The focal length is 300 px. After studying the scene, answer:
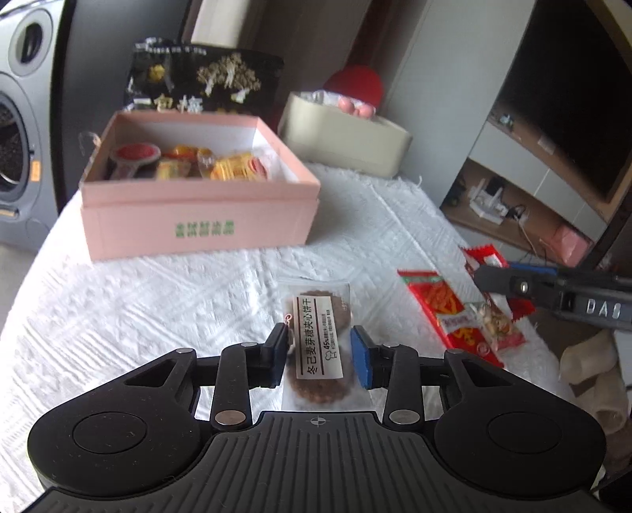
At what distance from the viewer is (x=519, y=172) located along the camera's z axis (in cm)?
119.7

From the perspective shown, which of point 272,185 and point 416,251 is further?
point 416,251

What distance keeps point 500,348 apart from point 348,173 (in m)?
0.37

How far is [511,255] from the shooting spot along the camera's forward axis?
1.54 m

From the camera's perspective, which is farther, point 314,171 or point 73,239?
point 314,171

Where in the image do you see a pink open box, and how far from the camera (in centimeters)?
(199, 197), 20.3 centimeters

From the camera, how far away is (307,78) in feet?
2.52

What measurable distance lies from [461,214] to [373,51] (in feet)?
3.06

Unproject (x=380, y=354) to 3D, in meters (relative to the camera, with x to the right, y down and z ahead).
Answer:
(0.025, 0.036, 0.110)

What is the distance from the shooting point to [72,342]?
0.14 meters

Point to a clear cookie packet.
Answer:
[318, 343]

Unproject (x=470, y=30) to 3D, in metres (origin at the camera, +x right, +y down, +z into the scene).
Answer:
(0.592, -0.885, 0.753)

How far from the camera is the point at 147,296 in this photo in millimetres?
188

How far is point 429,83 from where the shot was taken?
914 millimetres

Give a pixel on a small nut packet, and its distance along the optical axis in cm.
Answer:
[494,324], 26.9 cm

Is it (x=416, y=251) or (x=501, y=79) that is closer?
(x=416, y=251)

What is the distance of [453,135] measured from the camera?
3.459 ft

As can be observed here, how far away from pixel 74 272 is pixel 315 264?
0.704 ft

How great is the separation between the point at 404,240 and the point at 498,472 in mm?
353

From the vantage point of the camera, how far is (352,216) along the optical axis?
37.4 centimetres
